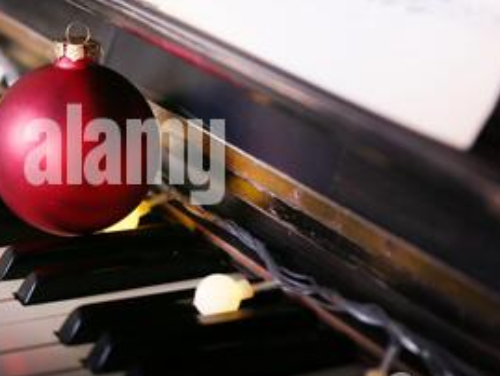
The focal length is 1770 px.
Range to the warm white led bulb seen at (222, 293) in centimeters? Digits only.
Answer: 65.6
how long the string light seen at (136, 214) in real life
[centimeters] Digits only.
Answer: 2.9
